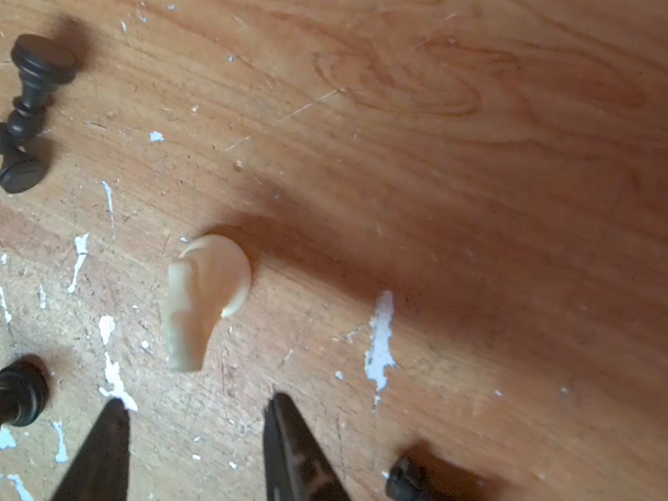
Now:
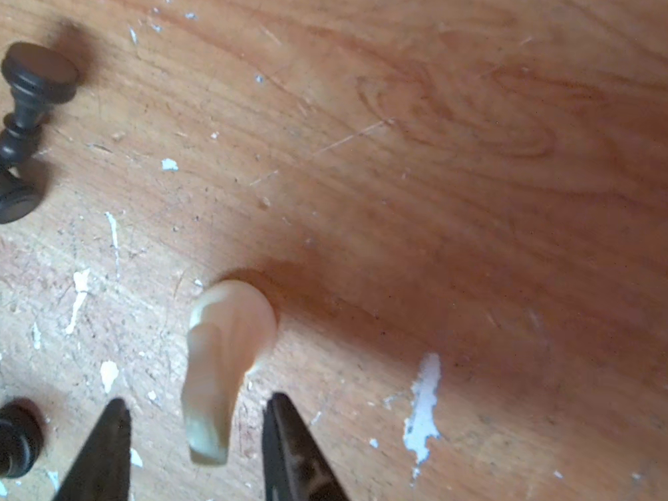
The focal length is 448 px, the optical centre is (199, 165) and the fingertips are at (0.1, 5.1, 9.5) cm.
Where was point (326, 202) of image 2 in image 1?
[291, 162]
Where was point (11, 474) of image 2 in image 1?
[20, 422]
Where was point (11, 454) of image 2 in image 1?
[20, 402]
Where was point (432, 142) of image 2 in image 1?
[378, 106]
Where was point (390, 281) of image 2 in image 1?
[347, 229]
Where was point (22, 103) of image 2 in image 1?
[29, 84]
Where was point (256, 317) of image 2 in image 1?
[232, 265]
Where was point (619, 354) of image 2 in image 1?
[543, 281]
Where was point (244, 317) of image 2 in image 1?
[220, 264]
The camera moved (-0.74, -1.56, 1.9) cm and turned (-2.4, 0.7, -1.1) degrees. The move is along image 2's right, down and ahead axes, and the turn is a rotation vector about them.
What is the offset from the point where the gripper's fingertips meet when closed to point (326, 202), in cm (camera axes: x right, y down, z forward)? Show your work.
Match in image 1: (291, 162)
Lens distortion: small
With the camera's turn undone = (291, 162) rotated by (2.4, -0.7, 1.1) degrees = (286, 145)
Disparity in y = 145 − 202 = -57 px
Pixels from centre = 145 − 165 = -20 px
Depth = (focal length × move down − pixels from centre × move ahead) ÷ disparity = (448 × (-1.56) − (-20) × 1.9) ÷ (-57) = (-698.88 − (-38)) ÷ (-57) = -660.88 ÷ (-57) = 11.6 cm
Right of the camera = (x − centre x) × depth ÷ focal length = (326 − 199) × 11.6 ÷ 448 = 3.3 cm
Down from the camera = (y − centre y) × depth ÷ focal length = (202 − 165) × 11.6 ÷ 448 = 1.0 cm
From the fingertips = (right, down, depth) − fingertips = (3.3, 1.0, 11.6) − (0.1, 5.1, 9.5) = (3.2, -4.1, 2.1) cm
Would the fingertips close on that exact spot? no
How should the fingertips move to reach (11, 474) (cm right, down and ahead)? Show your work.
Match in image 1: (20, 422)
Lens distortion: small
With the camera's turn undone = (20, 422) rotated by (2.4, -0.7, 1.1) degrees = (13, 395)
Disparity in y = 395 − 474 = -79 px
Pixels from centre = 395 − 165 = 230 px
Depth = (focal length × move down − pixels from centre × move ahead) ÷ disparity = (448 × (-1.56) − 230 × 1.9) ÷ (-79) = (-698.88 − 437) ÷ (-79) = -1135.88 ÷ (-79) = 14.4 cm
Right of the camera ≈ -6.0 cm
Down from the camera ≈ 9.3 cm
From the fingertips = (right, down, depth) − fingertips = (-6.0, 9.3, 14.4) − (0.1, 5.1, 9.5) = (-6.1, 4.2, 4.9) cm
Would the fingertips close on that exact spot? no
